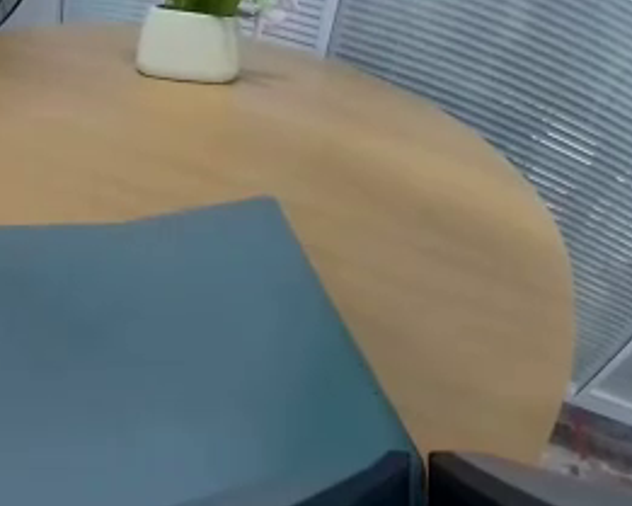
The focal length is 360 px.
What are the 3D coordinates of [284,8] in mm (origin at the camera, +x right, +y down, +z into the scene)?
(-50, -292, 408)

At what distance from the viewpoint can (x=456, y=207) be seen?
0.947ft

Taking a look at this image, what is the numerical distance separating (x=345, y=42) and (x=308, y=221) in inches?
29.80

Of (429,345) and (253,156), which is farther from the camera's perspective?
(253,156)

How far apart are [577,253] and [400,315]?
2.818ft

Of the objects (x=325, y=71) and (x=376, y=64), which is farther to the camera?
(x=376, y=64)

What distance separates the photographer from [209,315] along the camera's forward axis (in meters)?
0.144

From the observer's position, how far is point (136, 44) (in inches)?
21.75

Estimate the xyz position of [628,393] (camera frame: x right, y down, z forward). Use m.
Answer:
(1.022, 0.478, 0.878)

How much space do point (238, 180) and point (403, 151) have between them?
0.624 feet

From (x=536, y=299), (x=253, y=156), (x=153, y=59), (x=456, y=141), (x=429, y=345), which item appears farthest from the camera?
(x=456, y=141)

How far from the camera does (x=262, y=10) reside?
15.58 inches

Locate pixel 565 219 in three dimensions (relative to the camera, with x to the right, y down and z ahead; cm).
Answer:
(59.9, -9.2, 75.2)

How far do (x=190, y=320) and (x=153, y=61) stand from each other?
38.7 cm

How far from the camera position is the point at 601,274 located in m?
0.764

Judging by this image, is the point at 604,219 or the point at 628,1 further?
the point at 604,219

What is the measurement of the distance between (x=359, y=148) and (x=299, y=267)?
0.706 feet

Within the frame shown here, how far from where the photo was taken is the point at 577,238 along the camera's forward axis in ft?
2.483

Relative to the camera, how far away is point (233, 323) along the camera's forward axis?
143 millimetres

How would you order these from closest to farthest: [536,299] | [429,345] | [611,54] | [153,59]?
[429,345]
[536,299]
[153,59]
[611,54]

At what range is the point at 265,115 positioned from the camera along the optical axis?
1.216ft

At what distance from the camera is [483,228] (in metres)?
0.268

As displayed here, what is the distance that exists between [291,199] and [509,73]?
70.0 cm
